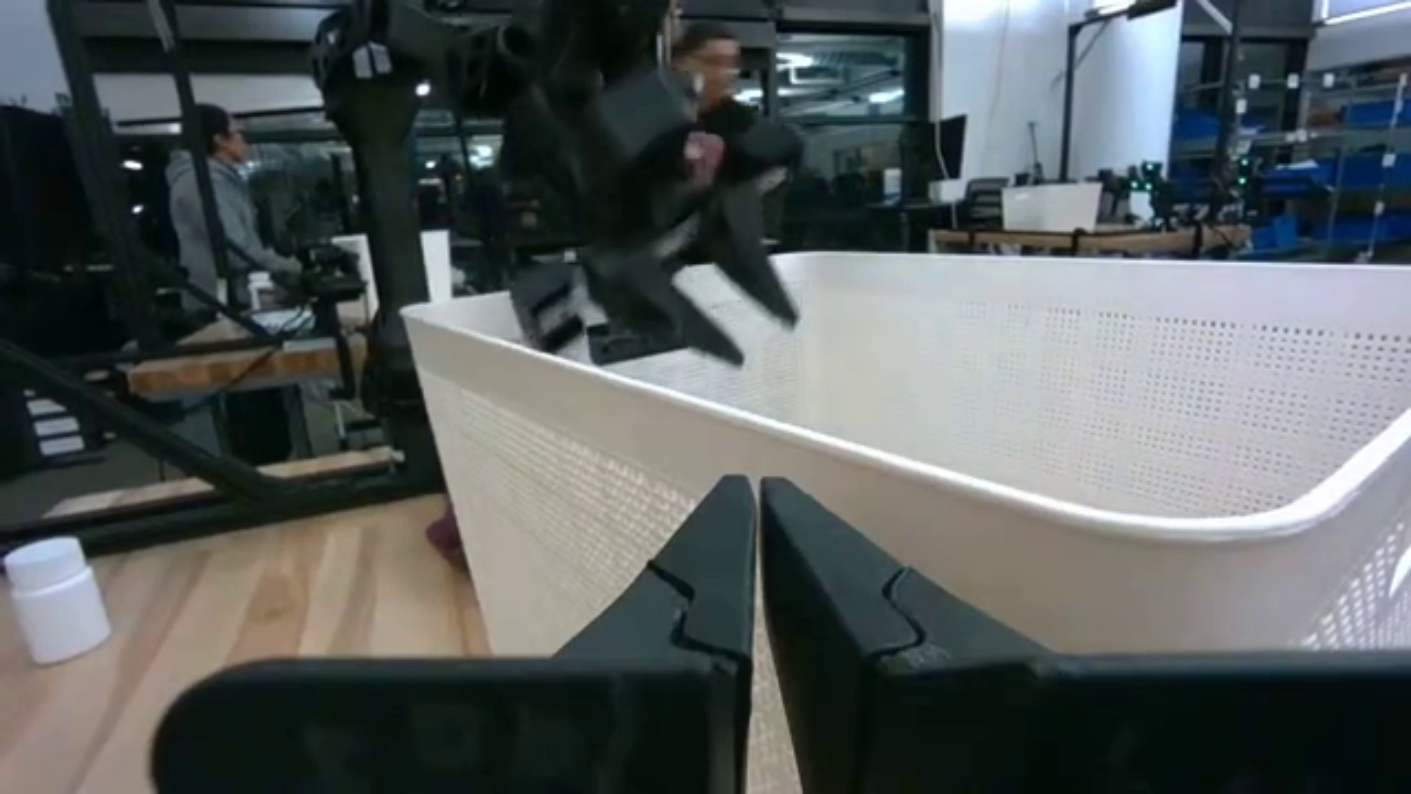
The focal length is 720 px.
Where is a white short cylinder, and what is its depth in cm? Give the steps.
Position in the image: (56, 596)
Edge pixels: (40, 541), (73, 655)
Apparent size = √((73 - 40)² + (655 - 541)²) = 119 px
Real size ≈ 7.6 cm
Depth = focal length × real size / apparent size = 720 × 7.6 / 119 = 46.0 cm
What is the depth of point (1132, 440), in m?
0.340
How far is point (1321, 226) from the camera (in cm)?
372.7
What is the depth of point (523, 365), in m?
0.222
